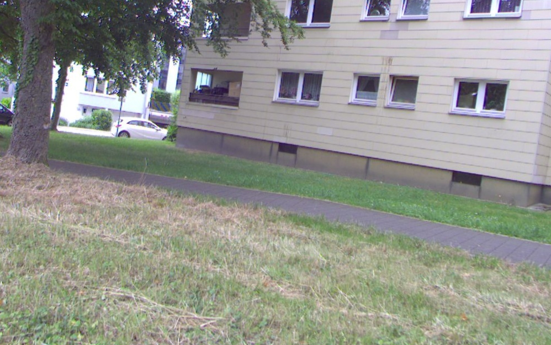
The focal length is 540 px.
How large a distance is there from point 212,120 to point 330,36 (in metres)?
5.84

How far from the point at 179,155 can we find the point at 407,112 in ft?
25.1

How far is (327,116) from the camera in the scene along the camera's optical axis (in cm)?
1875

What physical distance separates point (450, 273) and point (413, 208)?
5575mm

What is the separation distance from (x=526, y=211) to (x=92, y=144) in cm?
1419

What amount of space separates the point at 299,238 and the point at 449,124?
37.0ft

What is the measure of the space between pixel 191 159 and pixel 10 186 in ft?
35.2

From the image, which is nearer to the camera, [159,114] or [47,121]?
[47,121]

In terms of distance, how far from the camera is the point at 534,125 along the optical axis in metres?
15.2

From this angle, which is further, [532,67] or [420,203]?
[532,67]

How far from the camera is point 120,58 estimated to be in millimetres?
19276

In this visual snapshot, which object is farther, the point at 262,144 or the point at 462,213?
the point at 262,144

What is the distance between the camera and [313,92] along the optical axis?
19690 mm

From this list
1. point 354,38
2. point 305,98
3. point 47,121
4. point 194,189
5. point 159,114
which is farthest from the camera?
point 159,114

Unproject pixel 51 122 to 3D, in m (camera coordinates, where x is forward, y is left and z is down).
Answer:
(8.26, 3.55, -0.75)

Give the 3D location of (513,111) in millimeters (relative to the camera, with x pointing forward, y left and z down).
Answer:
(15466, -6325, -1584)

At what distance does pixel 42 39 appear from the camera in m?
7.98

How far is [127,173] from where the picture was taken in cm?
1174

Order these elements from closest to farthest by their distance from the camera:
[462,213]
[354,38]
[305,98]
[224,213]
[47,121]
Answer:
[224,213] < [47,121] < [462,213] < [354,38] < [305,98]

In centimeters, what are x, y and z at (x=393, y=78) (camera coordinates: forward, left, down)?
(1761, -366, -288)

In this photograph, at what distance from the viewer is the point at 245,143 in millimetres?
20758

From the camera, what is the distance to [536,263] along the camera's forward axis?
749 centimetres

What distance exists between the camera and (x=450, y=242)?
324 inches
